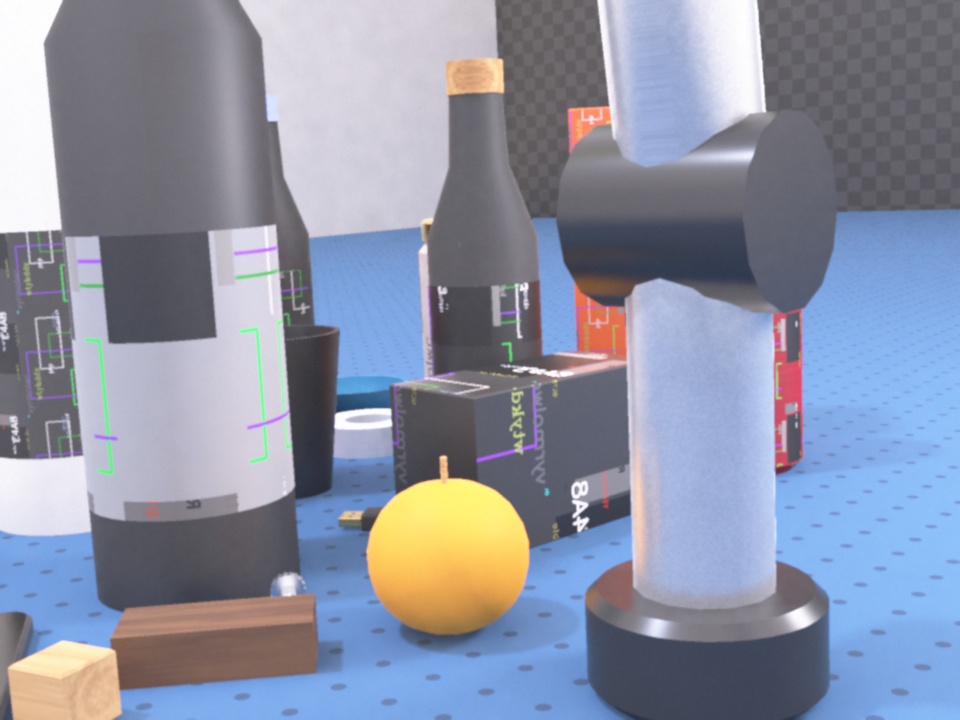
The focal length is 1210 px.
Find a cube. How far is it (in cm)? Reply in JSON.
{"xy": [66, 684], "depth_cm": 38.0}
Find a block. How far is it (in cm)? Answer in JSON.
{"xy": [216, 641], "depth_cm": 42.4}
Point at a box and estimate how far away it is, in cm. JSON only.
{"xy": [524, 437], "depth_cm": 55.1}
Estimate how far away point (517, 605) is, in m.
0.49
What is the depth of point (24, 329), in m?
0.60
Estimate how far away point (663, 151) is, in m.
0.36
